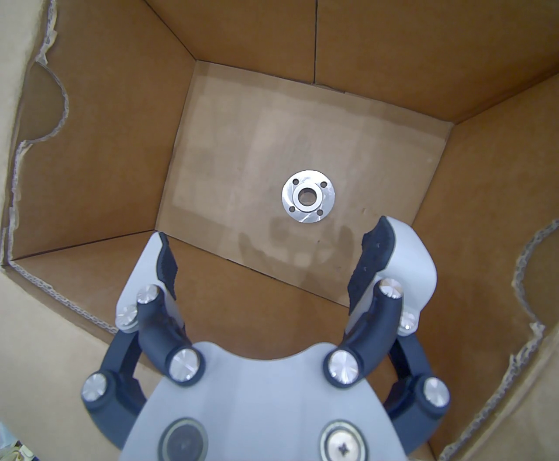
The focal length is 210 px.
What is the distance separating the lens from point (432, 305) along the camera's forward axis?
0.473 feet

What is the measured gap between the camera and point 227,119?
9.46 inches

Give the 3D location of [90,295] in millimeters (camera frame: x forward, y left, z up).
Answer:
(137, 123, -49)

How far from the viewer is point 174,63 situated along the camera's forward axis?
0.697ft

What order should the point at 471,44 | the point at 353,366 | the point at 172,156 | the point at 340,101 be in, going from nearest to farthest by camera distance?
1. the point at 353,366
2. the point at 471,44
3. the point at 340,101
4. the point at 172,156

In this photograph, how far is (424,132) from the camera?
199mm

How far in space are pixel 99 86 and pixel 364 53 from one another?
20.9 cm

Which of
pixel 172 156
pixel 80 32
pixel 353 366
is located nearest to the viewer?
pixel 353 366

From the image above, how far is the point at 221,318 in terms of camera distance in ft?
0.538

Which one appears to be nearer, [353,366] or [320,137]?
[353,366]

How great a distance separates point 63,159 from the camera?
15.1 cm

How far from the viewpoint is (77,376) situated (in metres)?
0.113

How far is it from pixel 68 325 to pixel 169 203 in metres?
0.178

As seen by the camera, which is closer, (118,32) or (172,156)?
(118,32)

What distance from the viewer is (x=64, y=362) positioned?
0.378ft

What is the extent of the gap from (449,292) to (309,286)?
0.452ft

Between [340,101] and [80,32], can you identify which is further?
[340,101]

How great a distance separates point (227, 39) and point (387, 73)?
14.6 cm

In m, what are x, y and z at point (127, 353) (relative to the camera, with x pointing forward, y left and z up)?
(0.075, 0.054, -0.049)

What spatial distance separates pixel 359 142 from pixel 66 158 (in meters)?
0.262

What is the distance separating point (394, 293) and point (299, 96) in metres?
0.221

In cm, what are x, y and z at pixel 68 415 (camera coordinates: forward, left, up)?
(11.4, 12.6, -12.0)

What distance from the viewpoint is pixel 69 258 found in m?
0.163
